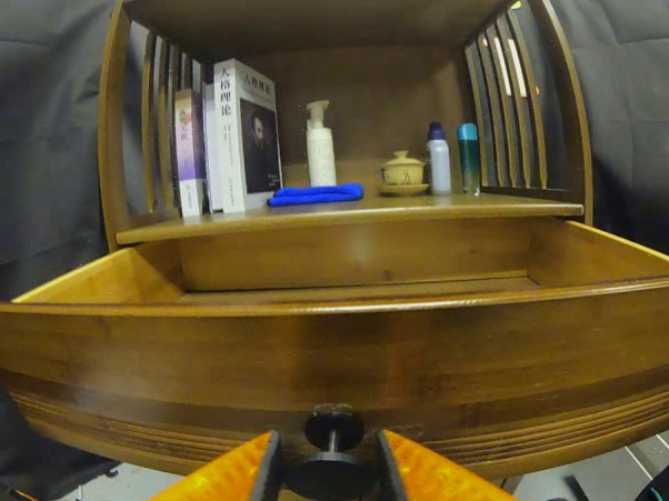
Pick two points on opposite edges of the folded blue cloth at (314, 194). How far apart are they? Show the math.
Actual span ≈ 14.4 cm
Edge pixels: (271, 198), (364, 191)
Span in the image = √((364 − 271)² + (198 − 191)²) = 93 px
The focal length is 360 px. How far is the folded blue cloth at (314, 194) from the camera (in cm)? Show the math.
Distance from the camera = focal length × actual span ÷ span in the image = 360 × 14.4 ÷ 93 = 55.7 cm
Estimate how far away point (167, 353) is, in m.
0.145
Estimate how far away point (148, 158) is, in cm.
43.2
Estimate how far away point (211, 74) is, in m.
0.606
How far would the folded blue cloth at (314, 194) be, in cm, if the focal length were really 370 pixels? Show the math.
Distance from the camera = focal length × actual span ÷ span in the image = 370 × 14.4 ÷ 93 = 57.3 cm
